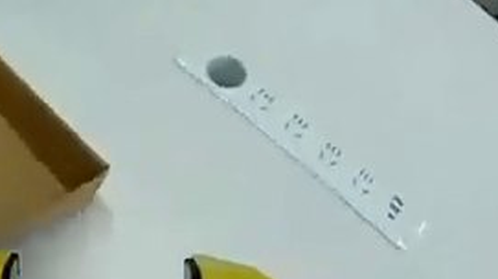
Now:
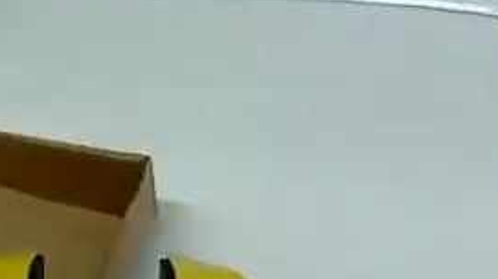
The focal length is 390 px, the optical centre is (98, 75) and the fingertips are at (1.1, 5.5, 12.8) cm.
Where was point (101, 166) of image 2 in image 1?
[77, 151]
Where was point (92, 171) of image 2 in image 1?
[68, 150]
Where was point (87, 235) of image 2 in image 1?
[35, 189]
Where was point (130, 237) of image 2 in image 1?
[59, 209]
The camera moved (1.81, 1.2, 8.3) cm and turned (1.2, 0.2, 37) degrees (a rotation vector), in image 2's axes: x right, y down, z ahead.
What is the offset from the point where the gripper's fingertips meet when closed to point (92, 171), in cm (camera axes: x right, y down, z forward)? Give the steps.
Same point in image 1: (68, 150)
Lens distortion: small
Without the rotation = (68, 150) rotated by (-1.2, -0.2, -37) degrees = (121, 161)
Parallax in x = 121 - 92 = 29 px
Pixels from centre = 121 - 98 = 23 px
Depth = (focal length * move right - pixels from centre * move ahead) / parallax = (390 * 1.81 - 23 * 8.3) / 29 = (705.9 - 190.9) / 29 = 515 / 29 = 17.8 cm
Right of the camera = (x - centre x) * depth / focal length = (92 - 98) * 17.8 / 390 = -0.3 cm
Down from the camera = (y - centre y) * depth / focal length = (171 - 75) * 17.8 / 390 = 4.4 cm
Offset = (right, down, depth) - fingertips = (-0.3, 4.4, 17.8) - (1.1, 5.5, 12.8) = (-1.4, -1.1, 5.0) cm
If I closed now, would that point be between the fingertips? no
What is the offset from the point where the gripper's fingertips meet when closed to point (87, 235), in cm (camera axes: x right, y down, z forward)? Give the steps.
Same point in image 1: (35, 189)
Lens distortion: too large to triangulate
Estimated depth ~ 18.7 cm
Right of the camera ~ -0.6 cm
Down from the camera ~ 8.2 cm
Offset = (right, down, depth) - fingertips = (-0.6, 8.2, 18.7) - (1.1, 5.5, 12.8) = (-1.7, 2.7, 5.9) cm
If I closed now, would that point be between the fingertips? no
